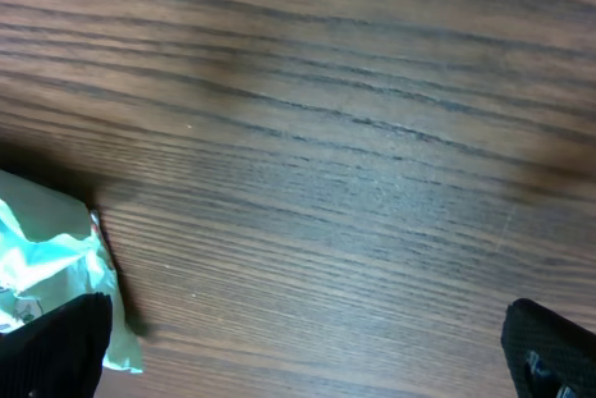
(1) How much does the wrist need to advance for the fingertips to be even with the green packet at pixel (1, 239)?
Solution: About 26 mm
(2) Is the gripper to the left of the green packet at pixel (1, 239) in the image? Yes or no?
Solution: No
